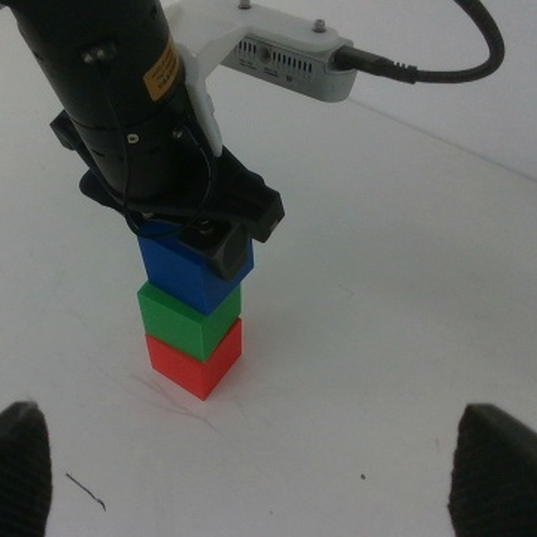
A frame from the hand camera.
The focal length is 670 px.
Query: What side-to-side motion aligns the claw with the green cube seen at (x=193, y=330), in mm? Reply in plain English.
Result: The TCP must translate sideways to align with the green cube seen at (x=193, y=330), by 24 mm to the left.
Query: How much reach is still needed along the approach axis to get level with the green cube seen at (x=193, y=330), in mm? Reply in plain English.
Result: The gripper's remaining advance to be level with the green cube seen at (x=193, y=330) is 293 mm.
